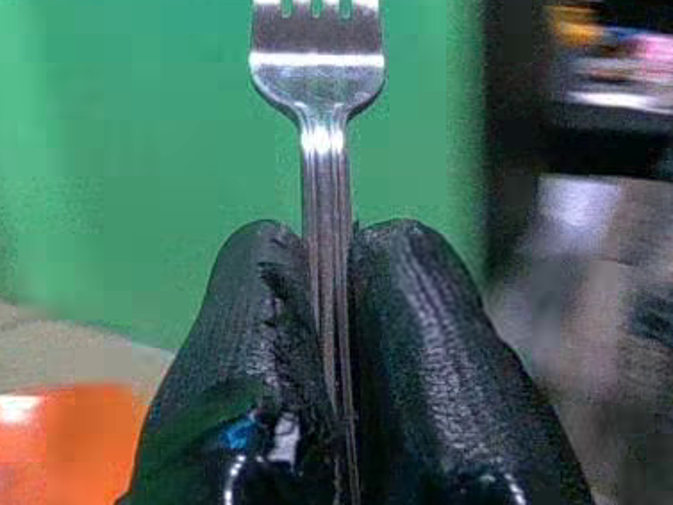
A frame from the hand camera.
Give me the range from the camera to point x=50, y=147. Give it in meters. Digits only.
0.430
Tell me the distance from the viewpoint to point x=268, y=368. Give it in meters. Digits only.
0.064
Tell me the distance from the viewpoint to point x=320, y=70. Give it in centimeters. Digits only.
11.7
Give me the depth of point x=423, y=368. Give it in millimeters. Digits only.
68
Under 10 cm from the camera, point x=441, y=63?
no
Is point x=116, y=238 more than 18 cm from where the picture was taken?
yes
